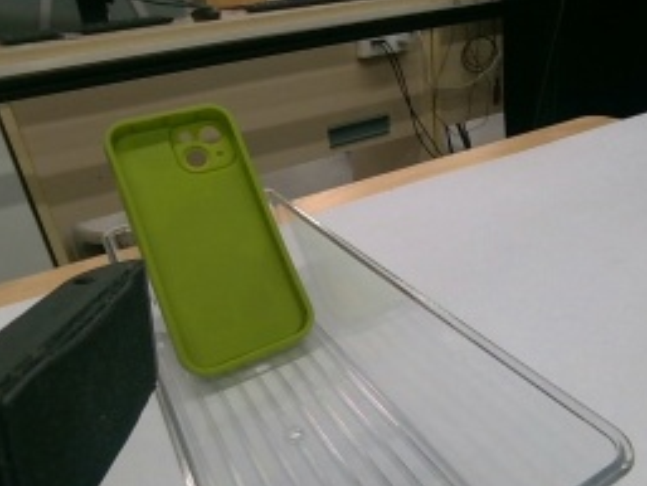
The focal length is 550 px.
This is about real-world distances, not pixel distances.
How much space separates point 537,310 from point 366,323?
0.112 m

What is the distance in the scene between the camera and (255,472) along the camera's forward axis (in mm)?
232

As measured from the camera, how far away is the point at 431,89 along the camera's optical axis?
5.573ft

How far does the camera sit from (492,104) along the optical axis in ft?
5.956

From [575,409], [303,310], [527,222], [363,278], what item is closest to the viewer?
[575,409]

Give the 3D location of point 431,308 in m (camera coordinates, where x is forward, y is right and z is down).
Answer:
(0.197, 0.039, 0.024)

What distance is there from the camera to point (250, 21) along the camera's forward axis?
1.405 meters

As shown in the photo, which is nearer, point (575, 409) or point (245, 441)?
point (575, 409)

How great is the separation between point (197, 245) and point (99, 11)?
5.549 ft

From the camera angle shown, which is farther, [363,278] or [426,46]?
[426,46]

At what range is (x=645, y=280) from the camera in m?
0.325

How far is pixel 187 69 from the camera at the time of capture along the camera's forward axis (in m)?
1.080

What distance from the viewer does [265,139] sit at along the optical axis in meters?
1.556

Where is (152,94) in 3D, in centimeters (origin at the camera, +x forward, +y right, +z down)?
(137.2, -42.2, -36.8)

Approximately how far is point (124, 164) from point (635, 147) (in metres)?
0.490

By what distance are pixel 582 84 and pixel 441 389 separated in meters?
1.443

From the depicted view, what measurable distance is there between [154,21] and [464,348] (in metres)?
1.580

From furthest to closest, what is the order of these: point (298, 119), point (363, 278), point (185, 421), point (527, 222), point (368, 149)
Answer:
1. point (368, 149)
2. point (298, 119)
3. point (527, 222)
4. point (185, 421)
5. point (363, 278)

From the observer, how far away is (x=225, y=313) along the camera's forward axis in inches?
11.80

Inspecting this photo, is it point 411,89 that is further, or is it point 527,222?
point 411,89

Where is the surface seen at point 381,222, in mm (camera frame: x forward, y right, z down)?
(450, 48, -17)

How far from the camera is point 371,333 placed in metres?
0.265

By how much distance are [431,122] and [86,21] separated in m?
1.111
